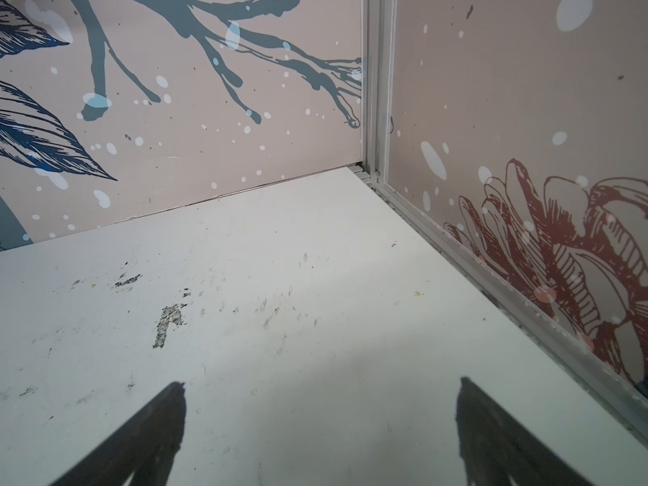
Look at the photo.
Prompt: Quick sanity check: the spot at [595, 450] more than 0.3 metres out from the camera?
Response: No

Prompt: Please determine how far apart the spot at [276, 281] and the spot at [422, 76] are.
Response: 0.315 metres

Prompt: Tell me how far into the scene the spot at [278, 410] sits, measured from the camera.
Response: 0.194 metres

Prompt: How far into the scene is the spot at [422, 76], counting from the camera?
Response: 0.362 metres

